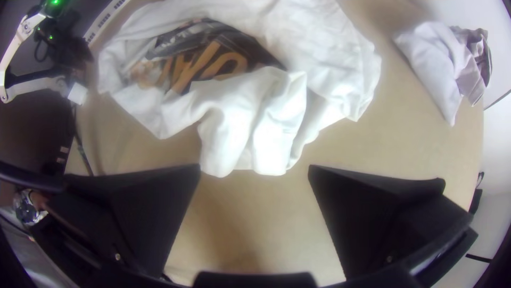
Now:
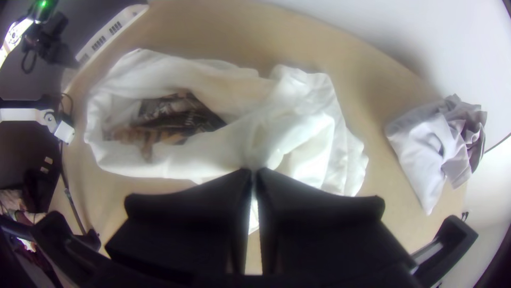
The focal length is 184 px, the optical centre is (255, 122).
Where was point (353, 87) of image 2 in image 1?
[356, 6]
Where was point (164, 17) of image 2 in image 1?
out of view
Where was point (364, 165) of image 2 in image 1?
[378, 61]
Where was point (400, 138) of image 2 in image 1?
[407, 38]
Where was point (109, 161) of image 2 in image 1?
[123, 85]
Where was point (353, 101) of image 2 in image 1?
[358, 16]
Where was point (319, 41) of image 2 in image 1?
out of view
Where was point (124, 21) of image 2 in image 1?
out of view
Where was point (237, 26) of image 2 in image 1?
out of view
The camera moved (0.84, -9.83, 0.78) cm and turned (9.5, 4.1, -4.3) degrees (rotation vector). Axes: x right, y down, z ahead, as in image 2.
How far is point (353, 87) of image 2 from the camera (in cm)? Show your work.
Same point in image 1: (356, 6)
Lens distortion: too large to triangulate
Estimated depth ≈ 30.5 cm
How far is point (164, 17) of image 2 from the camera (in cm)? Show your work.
Same point in image 1: out of view, so can't triangulate
Estimated depth ≈ 50.8 cm
